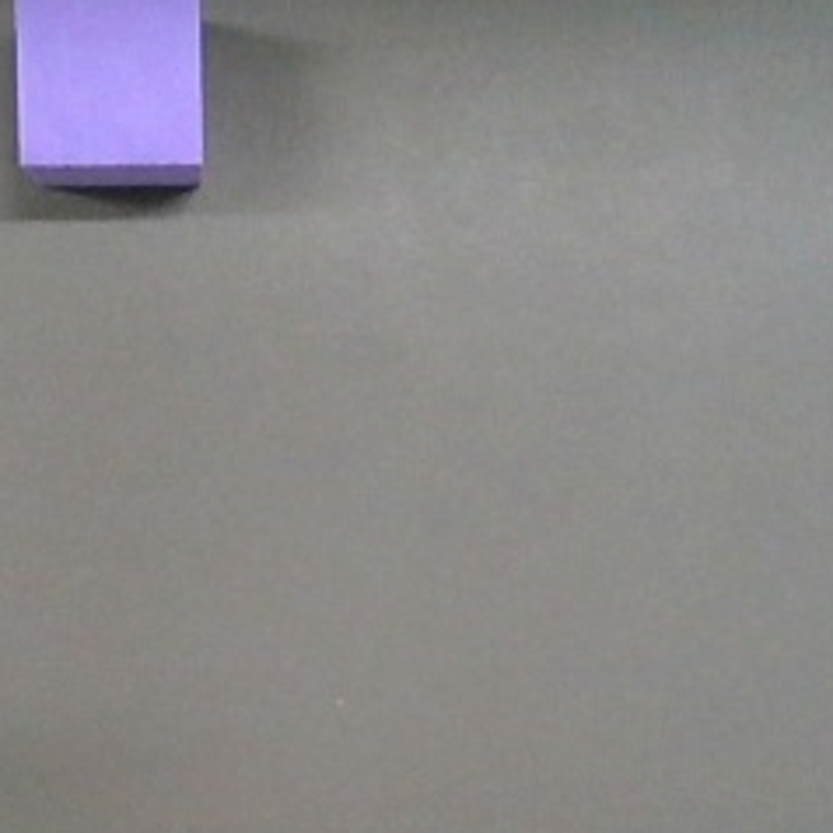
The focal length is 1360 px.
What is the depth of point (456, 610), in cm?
54.5
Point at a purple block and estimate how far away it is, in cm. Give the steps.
Pixel: (110, 47)
Edges: (20, 85), (202, 81)
Apparent span = √((202 - 20)² + (85 - 81)²) = 182 px
Actual span ≈ 6.1 cm
Depth = focal length × actual span / apparent span = 1360 × 6.1 / 182 = 45.6 cm
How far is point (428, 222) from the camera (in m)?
0.518
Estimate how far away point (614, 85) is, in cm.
51.1
